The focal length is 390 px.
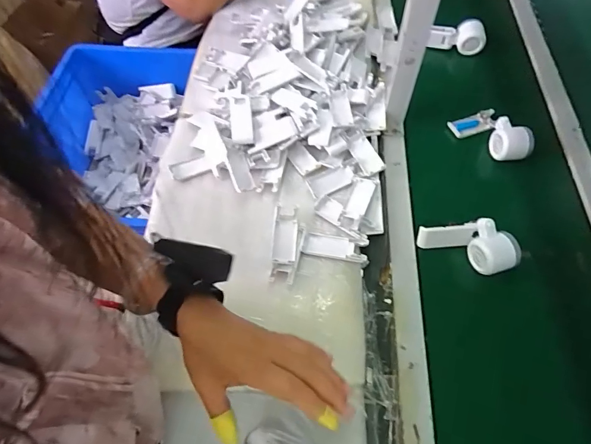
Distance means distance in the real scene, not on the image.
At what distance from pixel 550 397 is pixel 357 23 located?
84.4 centimetres

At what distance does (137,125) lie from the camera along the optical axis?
1037 millimetres

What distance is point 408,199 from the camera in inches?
25.98

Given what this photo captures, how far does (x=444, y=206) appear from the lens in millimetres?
777

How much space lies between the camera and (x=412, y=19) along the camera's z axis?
0.591 m

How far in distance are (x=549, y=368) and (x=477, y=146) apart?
1.417 feet

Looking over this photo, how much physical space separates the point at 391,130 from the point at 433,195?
0.159m

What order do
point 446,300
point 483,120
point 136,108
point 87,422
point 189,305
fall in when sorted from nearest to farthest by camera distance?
point 87,422, point 189,305, point 446,300, point 483,120, point 136,108

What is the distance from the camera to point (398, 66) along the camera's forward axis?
665mm

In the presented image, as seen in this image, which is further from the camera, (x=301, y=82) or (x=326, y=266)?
(x=301, y=82)

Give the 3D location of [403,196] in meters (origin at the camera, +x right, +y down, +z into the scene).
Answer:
(0.186, -0.044, 0.665)

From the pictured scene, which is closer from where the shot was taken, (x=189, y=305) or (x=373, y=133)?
(x=189, y=305)

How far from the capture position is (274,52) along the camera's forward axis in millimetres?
790

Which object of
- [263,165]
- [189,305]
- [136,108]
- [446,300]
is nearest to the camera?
[189,305]

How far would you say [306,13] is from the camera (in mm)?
841

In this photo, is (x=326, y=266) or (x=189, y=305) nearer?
(x=189, y=305)

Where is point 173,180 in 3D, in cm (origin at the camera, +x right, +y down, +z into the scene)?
(-22.0, -7.6, 69.9)

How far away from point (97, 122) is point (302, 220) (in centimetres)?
72.1

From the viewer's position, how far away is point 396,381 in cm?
53.3

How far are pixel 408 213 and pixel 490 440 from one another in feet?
1.403

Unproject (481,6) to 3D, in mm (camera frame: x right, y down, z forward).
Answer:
(521, -601, 1083)

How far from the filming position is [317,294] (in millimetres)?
585

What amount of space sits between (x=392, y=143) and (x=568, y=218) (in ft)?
1.072
